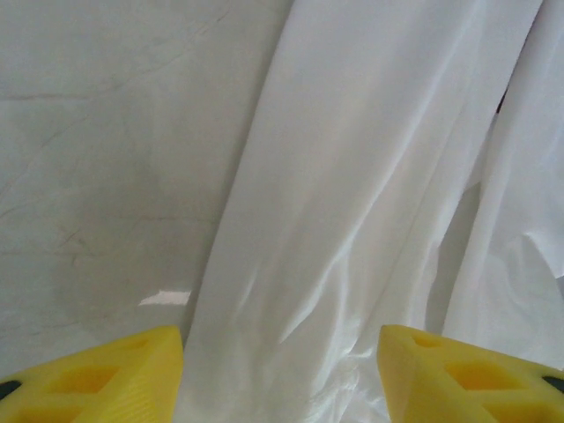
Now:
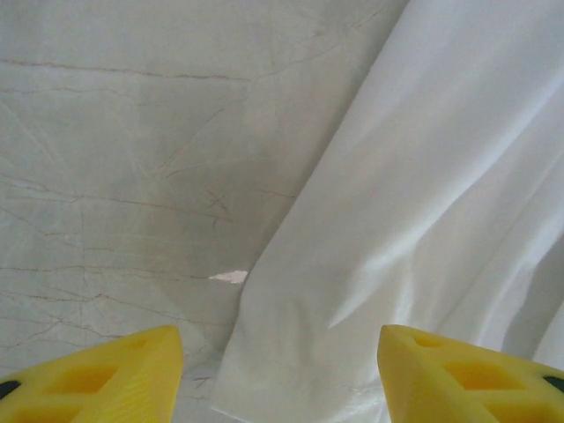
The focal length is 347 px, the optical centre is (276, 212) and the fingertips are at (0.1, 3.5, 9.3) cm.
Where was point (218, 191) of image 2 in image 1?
[70, 225]
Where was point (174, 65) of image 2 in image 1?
out of view
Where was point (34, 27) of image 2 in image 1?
out of view
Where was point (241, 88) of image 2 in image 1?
[76, 107]
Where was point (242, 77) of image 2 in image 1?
[75, 94]
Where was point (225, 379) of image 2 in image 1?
out of view
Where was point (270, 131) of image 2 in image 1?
[124, 152]
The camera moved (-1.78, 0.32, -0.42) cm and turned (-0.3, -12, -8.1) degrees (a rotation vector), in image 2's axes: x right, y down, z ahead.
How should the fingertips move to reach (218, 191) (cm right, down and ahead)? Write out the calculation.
In image 1: (70, 225)
Lens distortion: small
Corrected for the turn = (70, 225) rotated by (0.3, 12, 8.1) degrees = (159, 200)
Shift in x = 159 − 218 = -59 px
Pixels from centre = 159 − 276 = -117 px
Depth = (focal length × move right − pixels from centre × move ahead) ÷ shift = (347 × (-1.78) − (-117) × (-0.42)) ÷ (-59) = (-617.66 − 49.14) ÷ (-59) = -666.8 ÷ (-59) = 11.3 cm
Right of the camera = (x − centre x) × depth ÷ focal length = (218 − 276) × 11.3 ÷ 347 = -1.9 cm
Down from the camera = (y − centre y) × depth ÷ focal length = (191 − 212) × 11.3 ÷ 347 = -0.7 cm
Offset = (right, down, depth) − fingertips = (-1.9, -0.7, 11.3) − (0.1, 3.5, 9.3) = (-2.0, -4.2, 2.0) cm
Between the fingers? no
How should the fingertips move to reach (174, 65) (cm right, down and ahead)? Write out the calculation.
In image 1: out of view, so can't triangulate
Estimated depth ≈ 9.8 cm
Right of the camera = (x − centre x) × depth ÷ focal length = (174 − 276) × 9.8 ÷ 347 = -2.9 cm
Down from the camera = (y − centre y) × depth ÷ focal length = (65 − 212) × 9.8 ÷ 347 = -4.2 cm
Offset = (right, down, depth) − fingertips = (-2.9, -4.2, 9.8) − (0.1, 3.5, 9.3) = (-3.0, -7.7, 0.5) cm
Between the fingers? no
